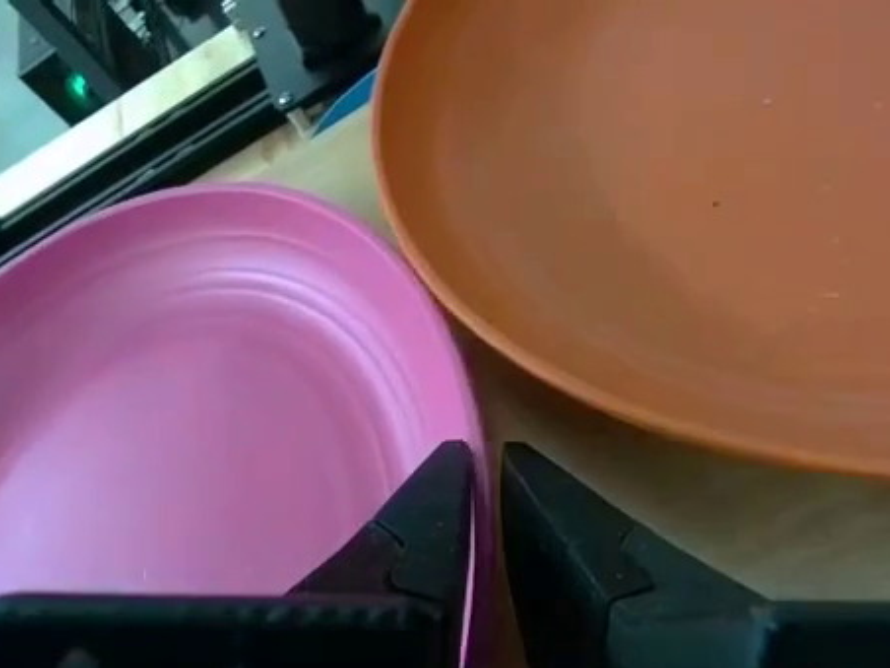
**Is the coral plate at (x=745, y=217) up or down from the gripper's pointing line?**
up

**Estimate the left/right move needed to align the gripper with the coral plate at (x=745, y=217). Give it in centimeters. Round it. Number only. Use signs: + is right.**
5

